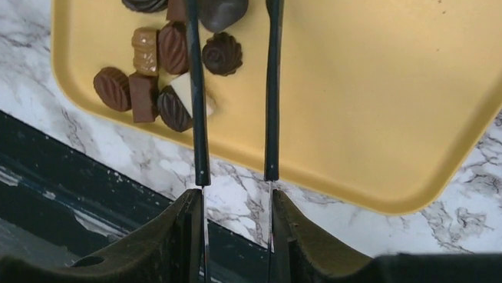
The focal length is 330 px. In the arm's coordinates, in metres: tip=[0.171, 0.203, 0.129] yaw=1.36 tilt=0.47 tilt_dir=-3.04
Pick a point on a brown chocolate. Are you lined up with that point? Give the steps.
Brown chocolate: pixel (144, 90)
Going straight down, the gripper lands at: (266, 115)
Error right in the image ~ -0.084 m
Error up in the image ~ 0.022 m
Image right, in the arm's axes = (cos(yaw), sin(yaw)) = (cos(1.36), sin(1.36)) = (0.209, 0.978)
Image up, in the arm's axes = (-sin(yaw), cos(yaw)) = (-0.978, 0.209)
Move = error right * image right + error up * image up = -0.084 * (0.209, 0.978) + 0.022 * (-0.978, 0.209) = (-0.039, -0.078) m
Goal = tip + move = (0.171, 0.203) + (-0.039, -0.078) = (0.132, 0.125) m
Distance to move = sqrt((-0.039)**2 + (-0.078)**2) = 0.087 m
Lined up (within 0.02 m)? 0.087 >= 0.02, so no
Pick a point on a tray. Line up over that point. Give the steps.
Tray: pixel (415, 41)
Going straight down, the gripper lands at: (266, 115)
Error right in the image ~ 0.097 m
Error up in the image ~ 0.053 m
Image right, in the arm's axes = (cos(yaw), sin(yaw)) = (cos(1.36), sin(1.36)) = (0.209, 0.978)
Image up, in the arm's axes = (-sin(yaw), cos(yaw)) = (-0.978, 0.209)
Move = error right * image right + error up * image up = 0.097 * (0.209, 0.978) + 0.053 * (-0.978, 0.209) = (-0.032, 0.106) m
Goal = tip + move = (0.171, 0.203) + (-0.032, 0.106) = (0.139, 0.309) m
Distance to move = sqrt((-0.032)**2 + 0.106**2) = 0.111 m
Lined up before the move (within 0.02 m)? 0.111 >= 0.02, so no
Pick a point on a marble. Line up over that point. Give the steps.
Marble: pixel (499, 211)
Going straight down, the gripper lands at: (266, 115)
Error right in the image ~ 0.186 m
Error up in the image ~ -0.075 m
Image right, in the arm's axes = (cos(yaw), sin(yaw)) = (cos(1.36), sin(1.36)) = (0.209, 0.978)
Image up, in the arm's axes = (-sin(yaw), cos(yaw)) = (-0.978, 0.209)
Move = error right * image right + error up * image up = 0.186 * (0.209, 0.978) + (-0.075) * (-0.978, 0.209) = (0.112, 0.166) m
Goal = tip + move = (0.171, 0.203) + (0.112, 0.166) = (0.283, 0.369) m
Distance to move = sqrt(0.112**2 + 0.166**2) = 0.200 m
Lined up before the move (within 0.02 m)? 0.200 >= 0.02, so no
